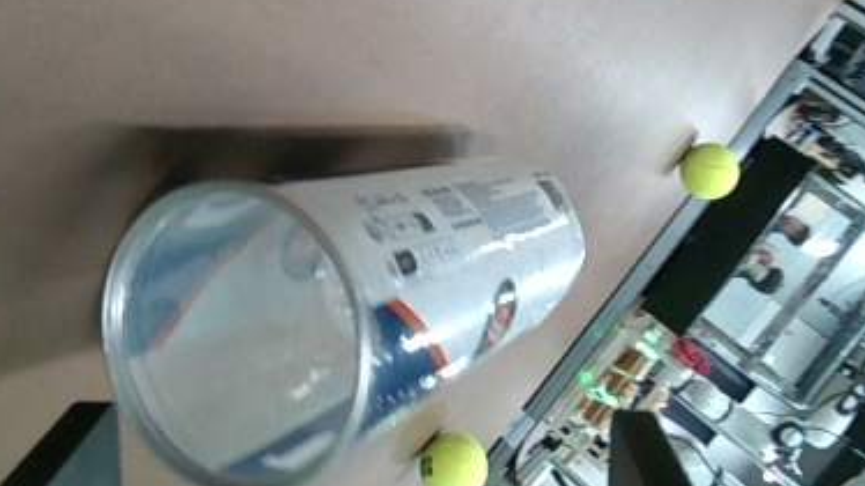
Operator: For a two-finger grasp, how wide is the can? Answer in centimetres. No need to be exact. Answer in JSON.
Robot: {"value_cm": 7}
Operator: What depth would a depth sensor at the camera report for the can? Answer in centimetres. No need to be exact. Answer in JSON.
Robot: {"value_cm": 23}
